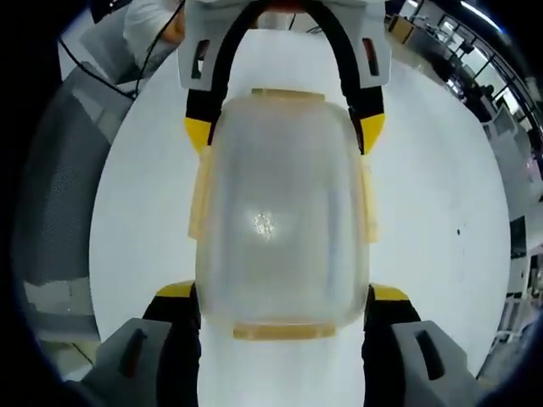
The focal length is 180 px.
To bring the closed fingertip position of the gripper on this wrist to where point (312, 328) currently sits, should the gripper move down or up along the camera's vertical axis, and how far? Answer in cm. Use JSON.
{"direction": "down", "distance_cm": 2.3}

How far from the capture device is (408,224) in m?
0.18

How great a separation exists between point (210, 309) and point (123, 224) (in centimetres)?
16.7

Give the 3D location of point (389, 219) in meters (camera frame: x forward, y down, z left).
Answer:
(0.184, 0.015, -0.133)

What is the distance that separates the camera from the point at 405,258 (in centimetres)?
17.4

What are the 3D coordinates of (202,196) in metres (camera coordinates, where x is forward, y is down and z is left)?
(0.122, -0.008, 0.054)

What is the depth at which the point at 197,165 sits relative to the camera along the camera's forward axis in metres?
0.18

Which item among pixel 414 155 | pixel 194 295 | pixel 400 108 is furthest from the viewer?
pixel 400 108

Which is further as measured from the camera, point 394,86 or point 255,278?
point 394,86

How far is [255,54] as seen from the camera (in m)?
0.25

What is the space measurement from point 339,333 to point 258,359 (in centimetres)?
9.2

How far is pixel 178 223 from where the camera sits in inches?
6.64

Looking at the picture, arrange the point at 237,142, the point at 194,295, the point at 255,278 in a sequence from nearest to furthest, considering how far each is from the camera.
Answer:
1. the point at 194,295
2. the point at 255,278
3. the point at 237,142

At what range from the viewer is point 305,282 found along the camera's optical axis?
10.6cm

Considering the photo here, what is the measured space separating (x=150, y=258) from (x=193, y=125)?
5.86 inches

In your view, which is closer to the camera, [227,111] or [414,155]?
[227,111]

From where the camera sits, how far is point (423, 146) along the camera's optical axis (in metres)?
0.22

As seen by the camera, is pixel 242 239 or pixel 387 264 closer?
pixel 242 239

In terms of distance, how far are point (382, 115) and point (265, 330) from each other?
161 millimetres

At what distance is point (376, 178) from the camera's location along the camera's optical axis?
19.5 centimetres

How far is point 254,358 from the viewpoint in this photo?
13.9 centimetres

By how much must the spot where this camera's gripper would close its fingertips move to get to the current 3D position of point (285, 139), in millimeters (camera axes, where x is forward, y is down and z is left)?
(3, -107, 5)

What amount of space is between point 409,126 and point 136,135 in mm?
446

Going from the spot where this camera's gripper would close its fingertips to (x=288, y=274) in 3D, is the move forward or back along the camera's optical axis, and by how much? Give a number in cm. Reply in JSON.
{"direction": "back", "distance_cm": 2.0}

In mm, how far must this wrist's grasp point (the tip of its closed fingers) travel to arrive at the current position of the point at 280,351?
97

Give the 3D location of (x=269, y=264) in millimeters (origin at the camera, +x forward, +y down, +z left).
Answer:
(110, 37, 5)

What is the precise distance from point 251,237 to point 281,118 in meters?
0.10
